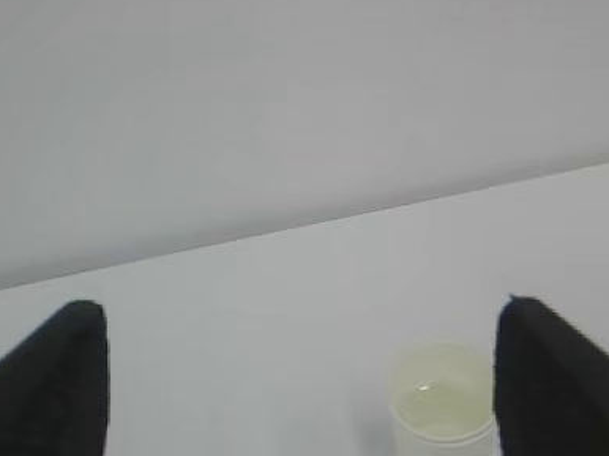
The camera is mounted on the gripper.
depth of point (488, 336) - 61 centimetres.
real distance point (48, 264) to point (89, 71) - 21 centimetres.
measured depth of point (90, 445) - 11 centimetres.
